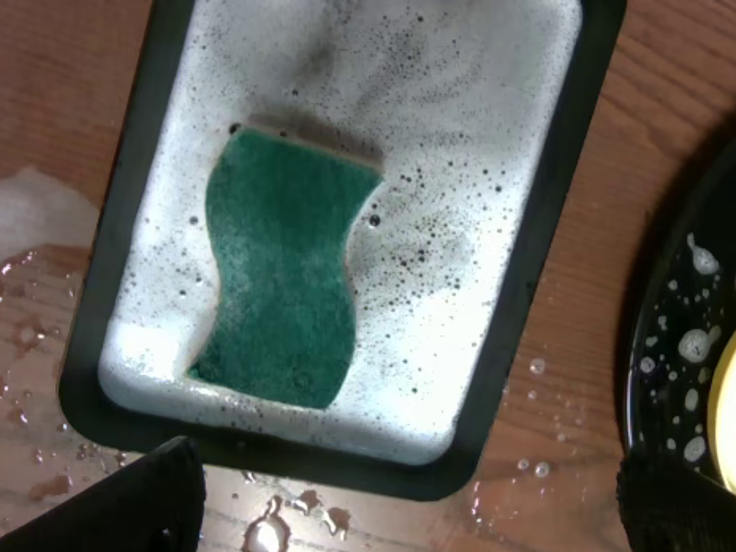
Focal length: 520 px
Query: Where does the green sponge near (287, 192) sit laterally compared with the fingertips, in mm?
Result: I'd say 53 millimetres to the left.
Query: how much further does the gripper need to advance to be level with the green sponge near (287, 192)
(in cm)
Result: I'd say 14.4 centimetres.
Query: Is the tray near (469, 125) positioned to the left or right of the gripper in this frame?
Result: From what I can see, right.
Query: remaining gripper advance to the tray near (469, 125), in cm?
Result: 19.2 centimetres or so.
